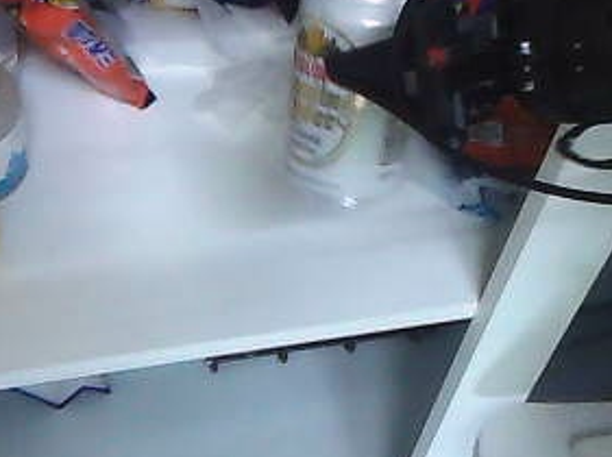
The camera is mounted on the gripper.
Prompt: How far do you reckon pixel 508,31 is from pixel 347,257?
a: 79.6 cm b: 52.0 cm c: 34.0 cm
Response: c

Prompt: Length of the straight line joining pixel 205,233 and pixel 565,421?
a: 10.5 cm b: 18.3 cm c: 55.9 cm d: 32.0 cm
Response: d

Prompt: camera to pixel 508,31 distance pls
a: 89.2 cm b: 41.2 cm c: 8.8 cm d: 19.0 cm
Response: b

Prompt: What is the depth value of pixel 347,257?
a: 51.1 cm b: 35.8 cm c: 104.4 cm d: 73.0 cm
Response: d

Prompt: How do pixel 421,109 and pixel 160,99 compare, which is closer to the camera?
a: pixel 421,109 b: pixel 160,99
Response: a

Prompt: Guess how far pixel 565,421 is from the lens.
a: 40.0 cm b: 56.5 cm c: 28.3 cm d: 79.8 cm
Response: d

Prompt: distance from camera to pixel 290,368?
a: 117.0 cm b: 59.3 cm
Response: a

